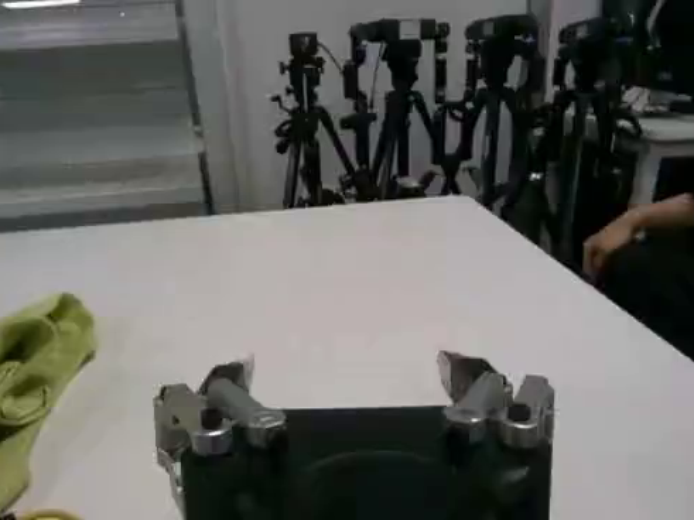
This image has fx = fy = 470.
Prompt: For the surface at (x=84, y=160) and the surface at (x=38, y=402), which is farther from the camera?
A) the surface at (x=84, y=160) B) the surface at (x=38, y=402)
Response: A

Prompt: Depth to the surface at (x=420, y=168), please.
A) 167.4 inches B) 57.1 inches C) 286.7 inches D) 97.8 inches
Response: B

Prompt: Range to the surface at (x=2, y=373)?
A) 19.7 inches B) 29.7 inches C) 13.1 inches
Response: C

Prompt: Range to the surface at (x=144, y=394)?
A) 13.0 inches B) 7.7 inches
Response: A

